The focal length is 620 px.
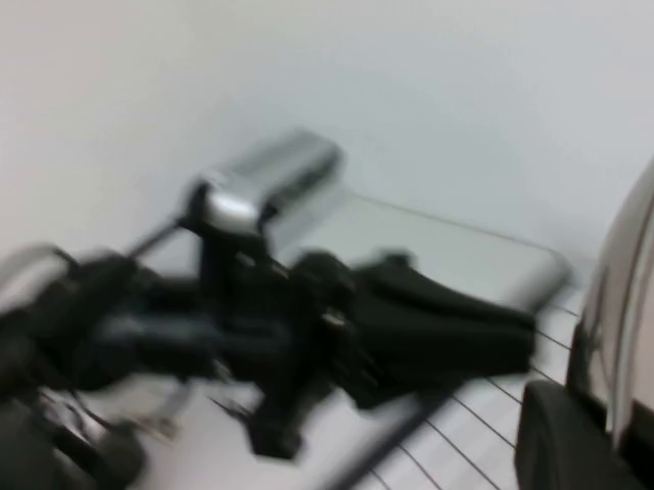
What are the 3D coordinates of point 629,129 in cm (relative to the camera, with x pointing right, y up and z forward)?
(26.2, 11.1, 53.6)

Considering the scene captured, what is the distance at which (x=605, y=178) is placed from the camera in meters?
0.609

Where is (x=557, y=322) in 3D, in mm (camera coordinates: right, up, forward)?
(255, -70, 683)

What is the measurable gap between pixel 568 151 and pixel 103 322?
508 mm

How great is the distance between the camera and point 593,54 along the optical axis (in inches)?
20.49

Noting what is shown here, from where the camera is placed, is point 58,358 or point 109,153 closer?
point 58,358

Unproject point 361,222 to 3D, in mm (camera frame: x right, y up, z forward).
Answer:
(68, 68, 1149)

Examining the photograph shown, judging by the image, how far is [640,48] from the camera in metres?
0.481

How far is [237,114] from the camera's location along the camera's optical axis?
1.084 m

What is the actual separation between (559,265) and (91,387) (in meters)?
0.634

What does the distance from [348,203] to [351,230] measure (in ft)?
0.356

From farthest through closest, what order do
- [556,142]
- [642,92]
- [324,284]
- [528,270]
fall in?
[528,270] > [556,142] > [642,92] > [324,284]

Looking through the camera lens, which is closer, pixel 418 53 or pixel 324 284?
pixel 324 284

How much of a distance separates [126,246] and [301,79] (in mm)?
422

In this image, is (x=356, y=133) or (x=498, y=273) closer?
(x=498, y=273)

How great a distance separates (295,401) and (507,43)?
0.486 meters

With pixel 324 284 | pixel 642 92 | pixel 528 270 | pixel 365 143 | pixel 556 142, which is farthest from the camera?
pixel 365 143

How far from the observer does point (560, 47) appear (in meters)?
0.549

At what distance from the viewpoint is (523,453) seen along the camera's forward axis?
0.381 ft

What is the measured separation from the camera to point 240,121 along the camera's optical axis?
3.580 feet

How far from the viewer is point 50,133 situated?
38.48 inches

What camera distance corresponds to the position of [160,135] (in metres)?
1.043

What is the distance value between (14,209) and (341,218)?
0.569m
